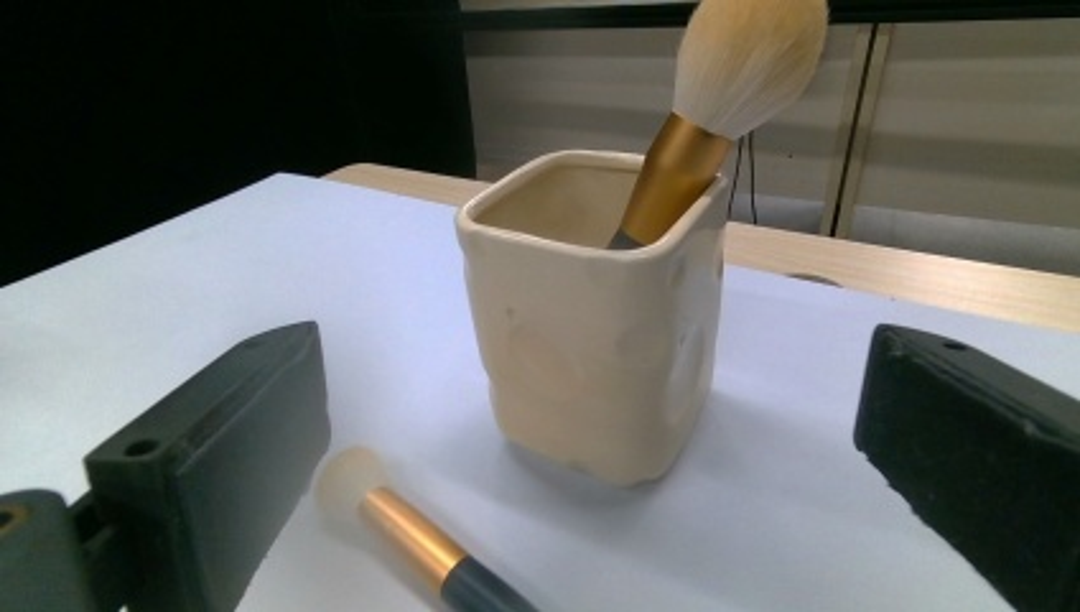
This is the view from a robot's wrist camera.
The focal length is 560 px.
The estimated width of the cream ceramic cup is 9.3 centimetres.
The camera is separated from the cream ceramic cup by 17.3 centimetres.
